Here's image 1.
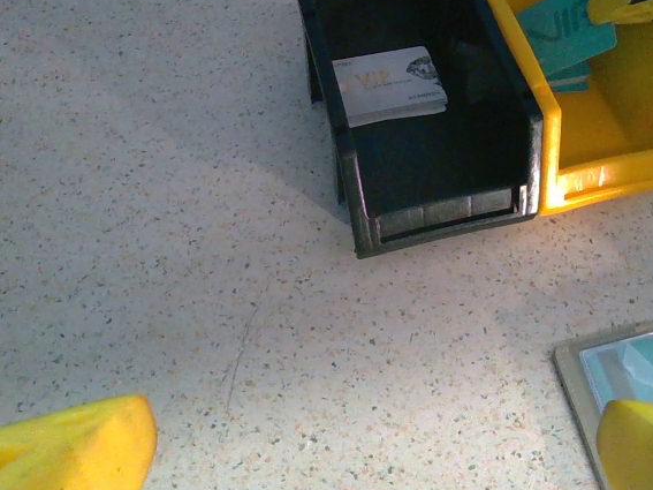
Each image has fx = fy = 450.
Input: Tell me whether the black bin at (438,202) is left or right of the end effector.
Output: From what I can see, right.
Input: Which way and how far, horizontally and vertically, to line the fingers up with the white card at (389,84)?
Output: Adjust 0.9 cm right and 3.6 cm up.
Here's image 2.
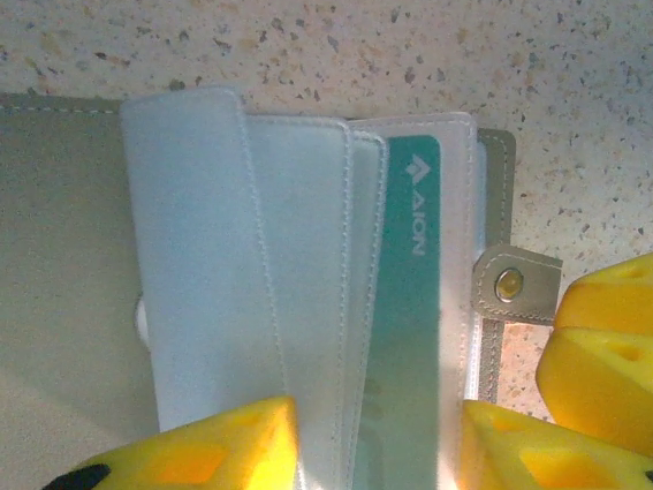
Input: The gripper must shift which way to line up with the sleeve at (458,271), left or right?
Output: Pretty sure it's right.
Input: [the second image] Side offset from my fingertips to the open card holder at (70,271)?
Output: Around 7.3 cm left.
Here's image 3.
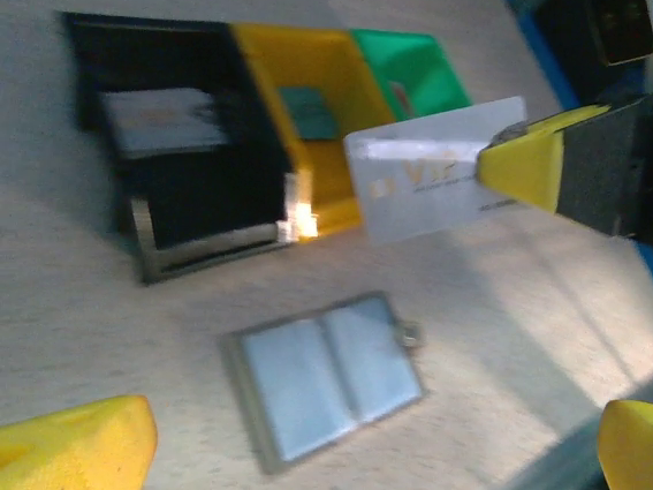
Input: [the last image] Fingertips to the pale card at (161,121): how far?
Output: It's 35.7 cm.
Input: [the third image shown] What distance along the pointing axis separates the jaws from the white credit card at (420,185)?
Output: Around 13.9 cm to go.
